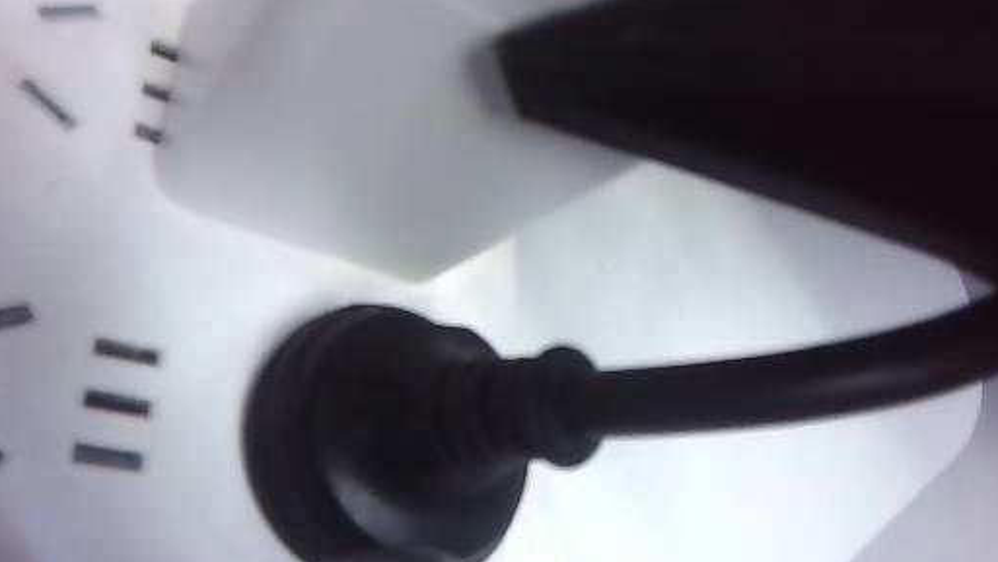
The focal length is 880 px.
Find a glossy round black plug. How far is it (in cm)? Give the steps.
Position in the image: (370, 448)
Opposite edges: (244, 416), (524, 483)
Size in pixels = sqrt((524 - 244)^2 + (483 - 416)^2) = 288 px
Actual size ≈ 3.5 cm
Depth = focal length * actual size / size in pixels = 880 * 3.5 / 288 = 10.7 cm
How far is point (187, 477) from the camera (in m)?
0.101
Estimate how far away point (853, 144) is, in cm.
6.3
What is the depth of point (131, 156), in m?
0.110
